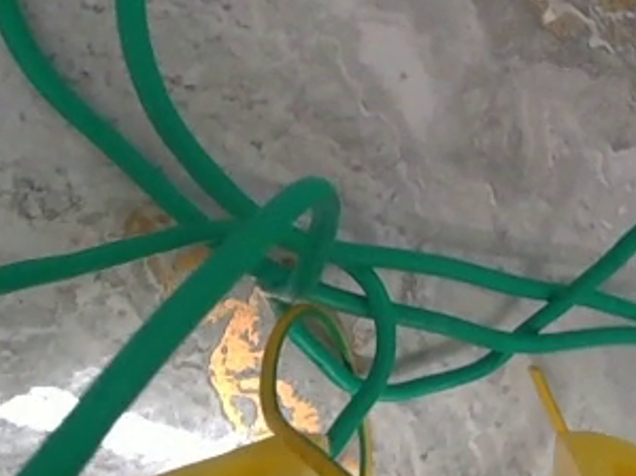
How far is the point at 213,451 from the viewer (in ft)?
0.412

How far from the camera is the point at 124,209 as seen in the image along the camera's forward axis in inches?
4.30

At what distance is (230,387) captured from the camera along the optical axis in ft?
0.402

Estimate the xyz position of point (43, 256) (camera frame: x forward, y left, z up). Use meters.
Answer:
(0.109, 0.034, -0.002)

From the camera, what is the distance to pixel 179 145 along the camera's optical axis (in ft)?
0.351

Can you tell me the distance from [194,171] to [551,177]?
53mm

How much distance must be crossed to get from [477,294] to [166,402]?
1.87 inches

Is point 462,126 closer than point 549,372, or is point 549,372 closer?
point 462,126

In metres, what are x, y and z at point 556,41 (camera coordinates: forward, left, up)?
(0.116, -0.034, 0.028)

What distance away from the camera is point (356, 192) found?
0.382 feet

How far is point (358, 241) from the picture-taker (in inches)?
4.70

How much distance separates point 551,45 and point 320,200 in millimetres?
41

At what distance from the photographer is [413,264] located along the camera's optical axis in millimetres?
122

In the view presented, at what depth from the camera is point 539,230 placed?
127mm

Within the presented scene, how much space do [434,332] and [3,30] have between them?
0.072 m

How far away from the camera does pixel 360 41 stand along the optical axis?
10.9 cm

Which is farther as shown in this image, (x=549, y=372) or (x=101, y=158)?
(x=549, y=372)

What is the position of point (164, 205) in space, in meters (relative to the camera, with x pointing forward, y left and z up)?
(0.109, 0.019, 0.004)

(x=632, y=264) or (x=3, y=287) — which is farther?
(x=632, y=264)

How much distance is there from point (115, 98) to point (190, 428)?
0.048m
